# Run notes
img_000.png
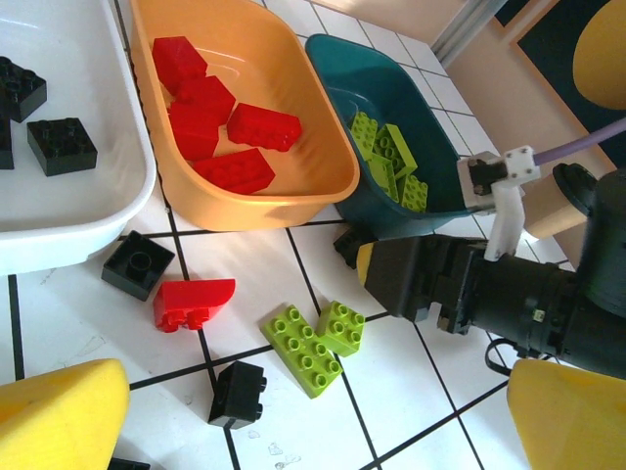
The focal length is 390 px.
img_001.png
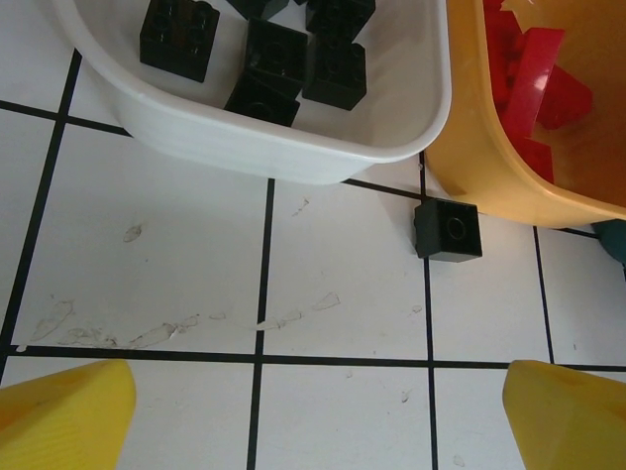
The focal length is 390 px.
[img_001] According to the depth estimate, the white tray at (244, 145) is 6 inches from the camera.
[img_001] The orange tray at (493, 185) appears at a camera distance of 9 inches.
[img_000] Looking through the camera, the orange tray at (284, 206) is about 11 inches away.
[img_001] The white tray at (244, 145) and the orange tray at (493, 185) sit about 6 inches from each other.
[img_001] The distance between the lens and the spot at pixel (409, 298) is 9 inches.
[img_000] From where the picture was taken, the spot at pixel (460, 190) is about 17 inches away.
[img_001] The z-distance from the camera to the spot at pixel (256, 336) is 7 inches.
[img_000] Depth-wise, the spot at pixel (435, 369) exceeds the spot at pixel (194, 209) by 3 inches.
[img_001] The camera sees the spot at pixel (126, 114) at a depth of 6 inches.
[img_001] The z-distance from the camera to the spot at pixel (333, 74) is 8 inches.
